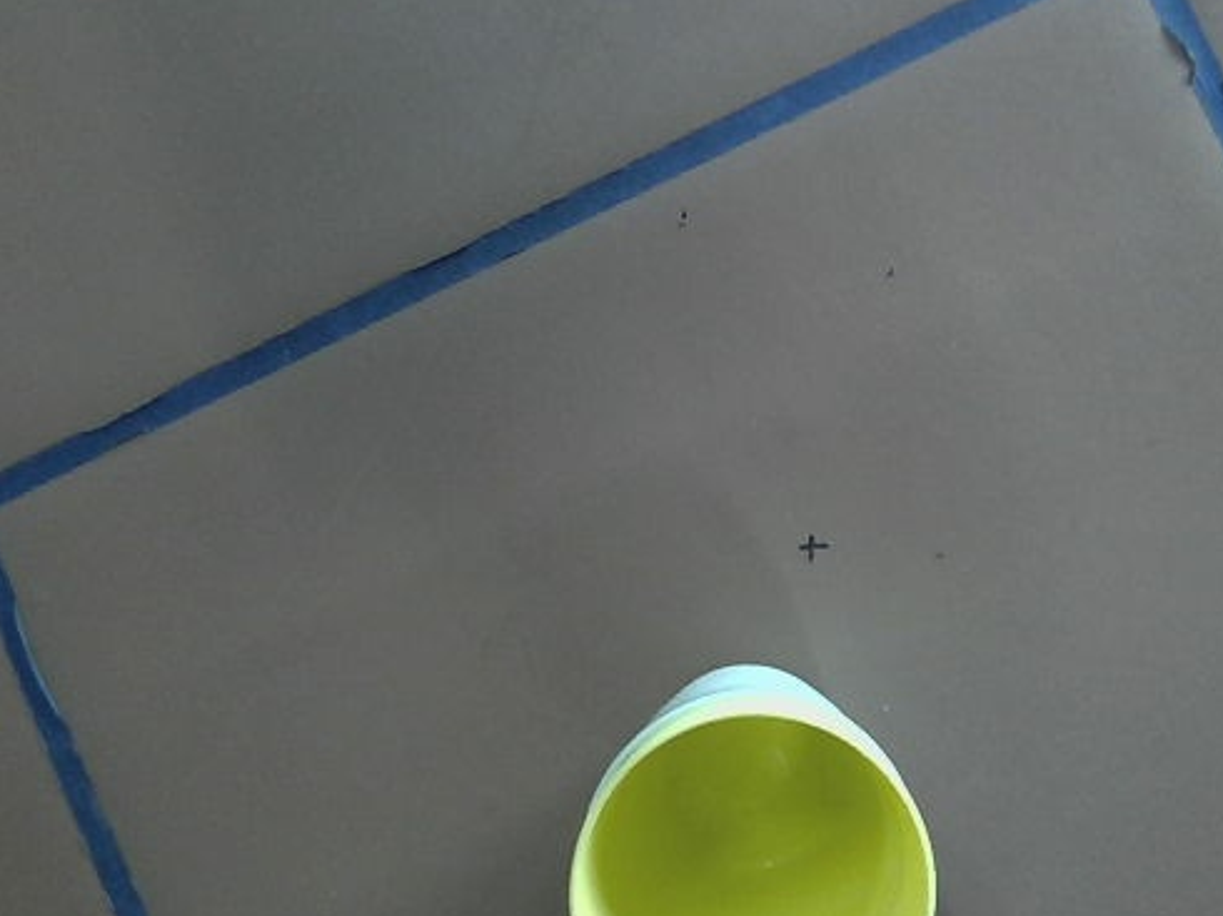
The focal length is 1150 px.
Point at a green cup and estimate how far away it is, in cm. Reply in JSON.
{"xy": [752, 862], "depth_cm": 33.0}
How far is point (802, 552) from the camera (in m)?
0.344
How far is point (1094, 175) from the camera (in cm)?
34.4
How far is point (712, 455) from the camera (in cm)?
34.6
